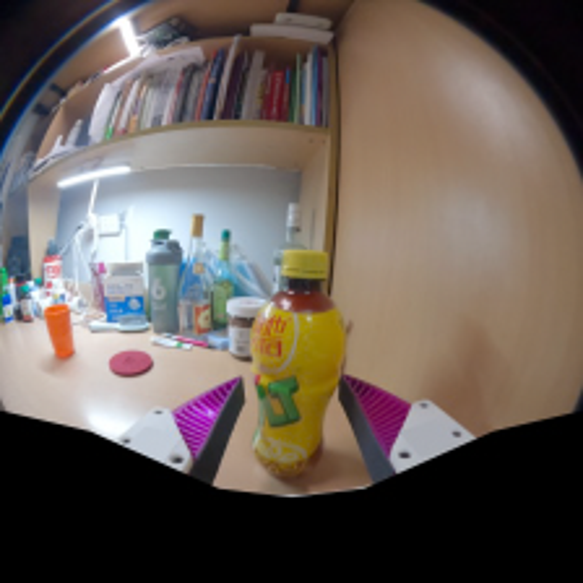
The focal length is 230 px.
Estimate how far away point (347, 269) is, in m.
0.375
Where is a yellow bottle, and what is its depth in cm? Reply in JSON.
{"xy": [295, 365], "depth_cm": 12.9}
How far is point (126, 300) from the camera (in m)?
0.486
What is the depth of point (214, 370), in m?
0.364
